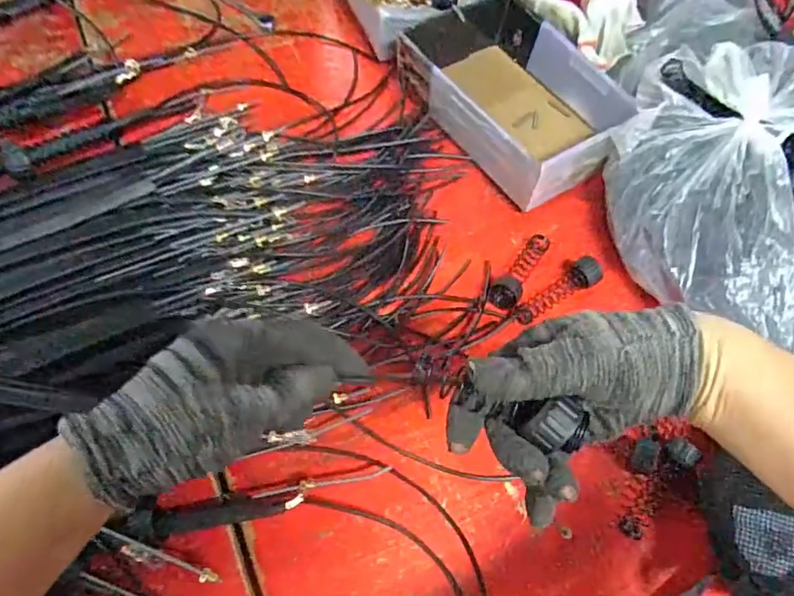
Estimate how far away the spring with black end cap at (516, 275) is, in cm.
56.8
